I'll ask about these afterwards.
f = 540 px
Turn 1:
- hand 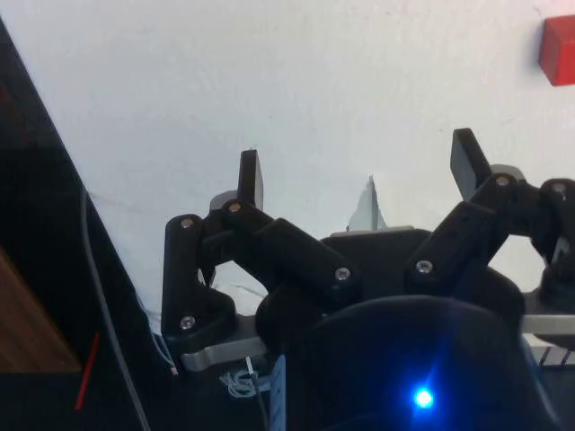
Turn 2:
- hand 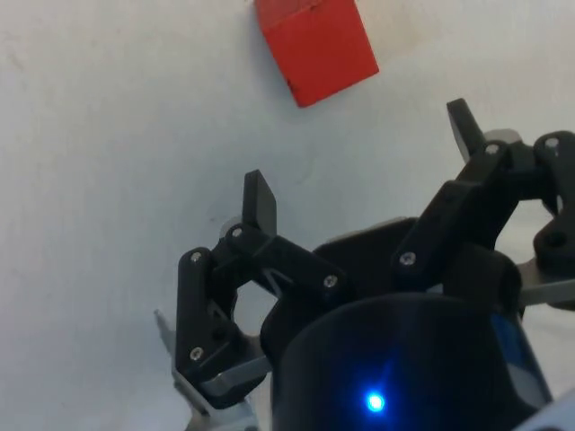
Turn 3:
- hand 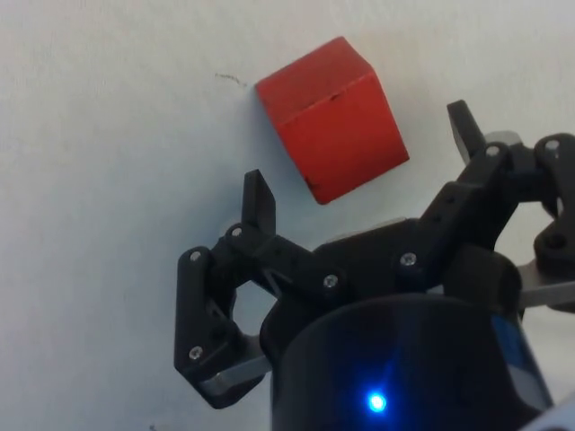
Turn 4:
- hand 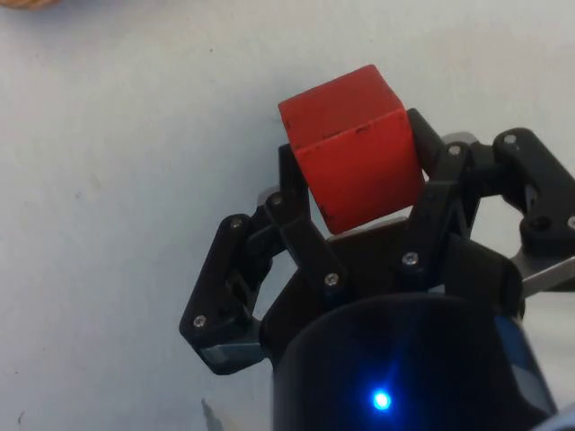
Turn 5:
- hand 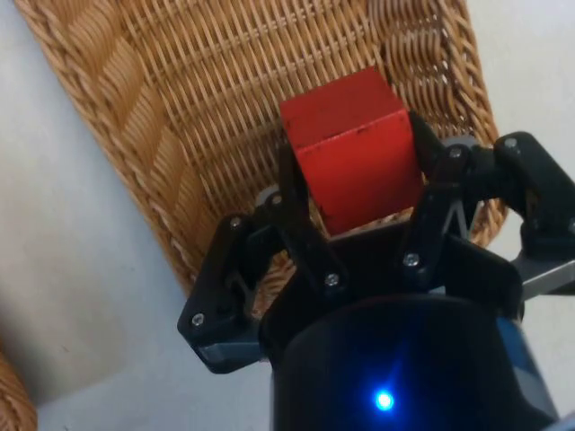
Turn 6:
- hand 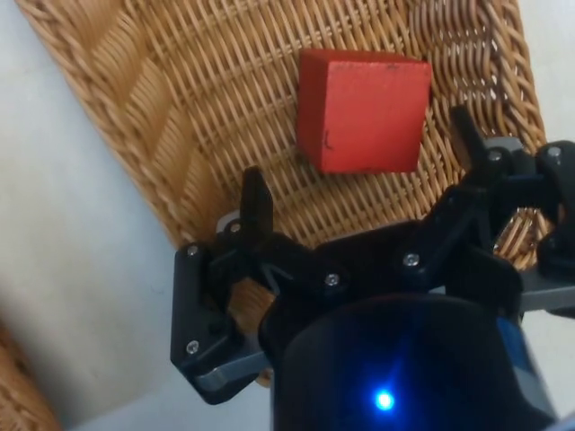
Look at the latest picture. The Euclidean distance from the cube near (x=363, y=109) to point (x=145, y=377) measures 23.2cm.
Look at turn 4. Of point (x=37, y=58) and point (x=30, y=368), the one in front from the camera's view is point (x=37, y=58).
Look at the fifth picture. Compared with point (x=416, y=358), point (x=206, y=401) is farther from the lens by 29.8cm.
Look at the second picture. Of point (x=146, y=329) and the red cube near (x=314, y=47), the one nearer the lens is the red cube near (x=314, y=47).
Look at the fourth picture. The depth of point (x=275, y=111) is 35.8cm.
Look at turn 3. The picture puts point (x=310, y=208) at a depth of 31.7cm.
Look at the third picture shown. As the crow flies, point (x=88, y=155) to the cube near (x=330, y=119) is 12.2cm.
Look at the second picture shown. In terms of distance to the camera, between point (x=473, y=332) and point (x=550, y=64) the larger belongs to point (x=550, y=64).
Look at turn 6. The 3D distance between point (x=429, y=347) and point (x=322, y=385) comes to 2.3cm.
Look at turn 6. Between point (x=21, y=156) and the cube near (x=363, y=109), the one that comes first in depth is the cube near (x=363, y=109).
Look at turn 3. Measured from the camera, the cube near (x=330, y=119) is 23.3cm away.
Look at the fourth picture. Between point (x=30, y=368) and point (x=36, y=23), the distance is 27.0cm.
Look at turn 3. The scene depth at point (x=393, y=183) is 32.0cm.
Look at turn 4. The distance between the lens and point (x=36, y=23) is 31.5cm.
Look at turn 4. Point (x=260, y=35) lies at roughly 33.3cm from the camera.
